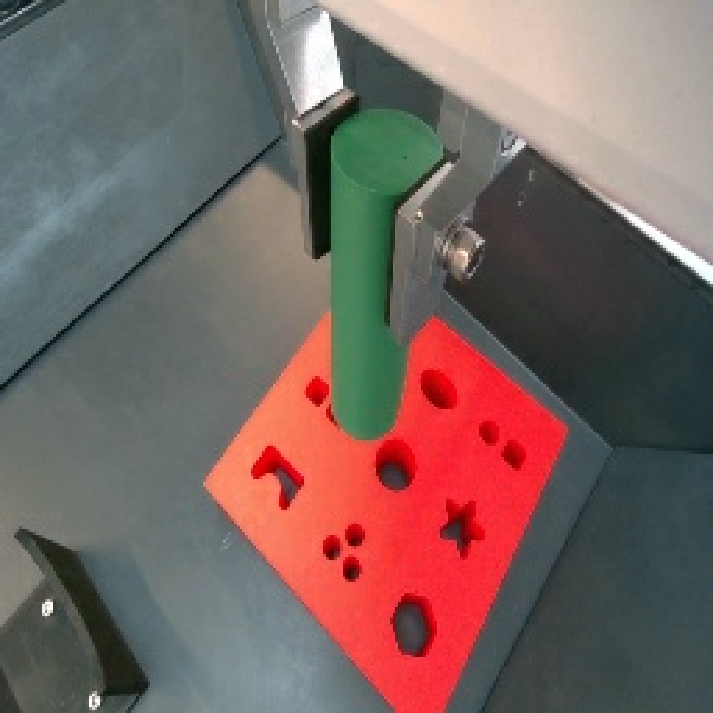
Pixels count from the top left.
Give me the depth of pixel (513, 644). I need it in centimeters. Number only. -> 37.0
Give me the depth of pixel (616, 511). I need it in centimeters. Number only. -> 38.7
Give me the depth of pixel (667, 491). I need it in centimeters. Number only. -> 37.0
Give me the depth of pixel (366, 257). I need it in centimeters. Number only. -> 13.3
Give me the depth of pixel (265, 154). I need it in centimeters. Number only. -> 57.7
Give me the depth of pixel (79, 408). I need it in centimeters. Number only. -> 44.8
